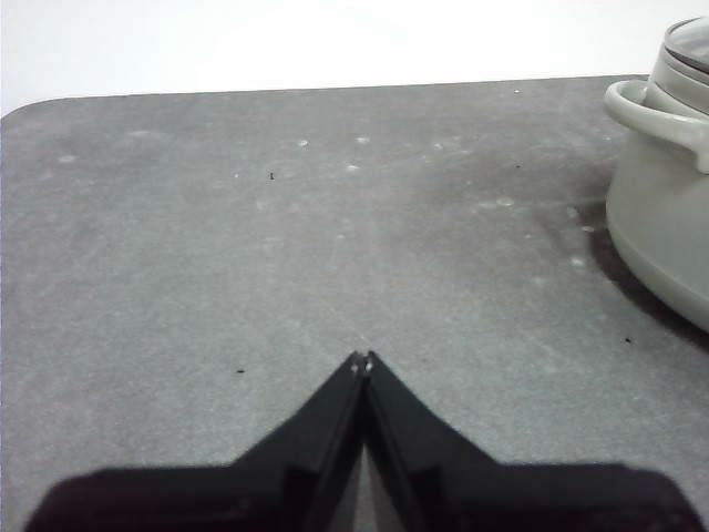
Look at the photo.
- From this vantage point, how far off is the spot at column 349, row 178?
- 0.465 metres
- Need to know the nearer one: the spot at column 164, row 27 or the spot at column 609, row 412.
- The spot at column 609, row 412
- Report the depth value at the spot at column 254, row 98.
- 0.668 metres
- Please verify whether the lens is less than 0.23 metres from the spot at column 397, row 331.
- No
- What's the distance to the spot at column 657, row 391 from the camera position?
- 0.258 metres
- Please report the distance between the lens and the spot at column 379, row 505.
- 0.103 metres
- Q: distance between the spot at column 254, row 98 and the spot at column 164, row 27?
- 0.140 metres
